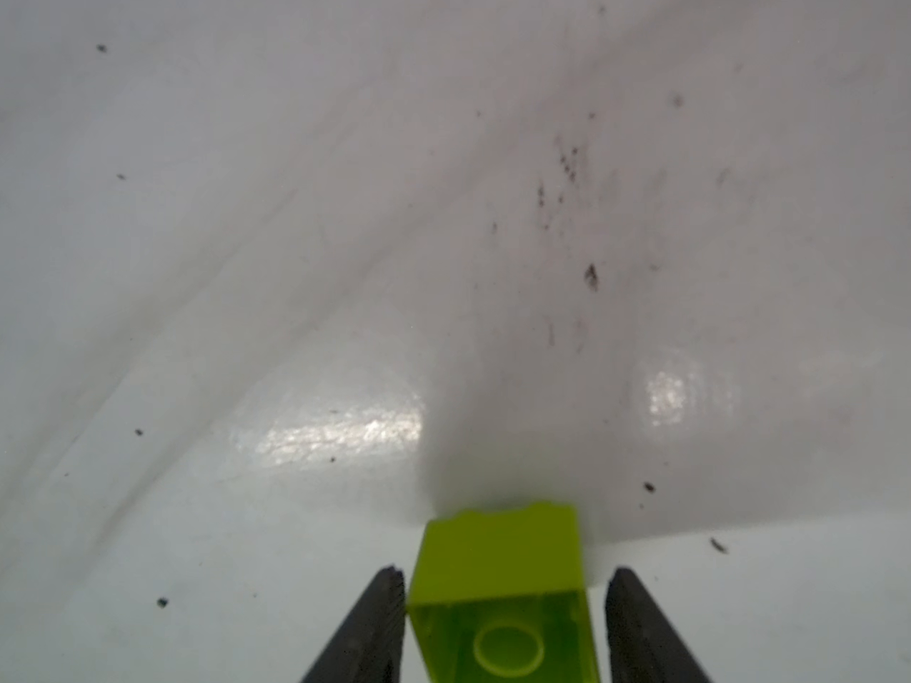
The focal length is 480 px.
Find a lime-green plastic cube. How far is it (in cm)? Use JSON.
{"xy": [497, 608], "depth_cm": 8.4}
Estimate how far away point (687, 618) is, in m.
0.11
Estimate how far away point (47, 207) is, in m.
0.09
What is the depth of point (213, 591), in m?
0.12
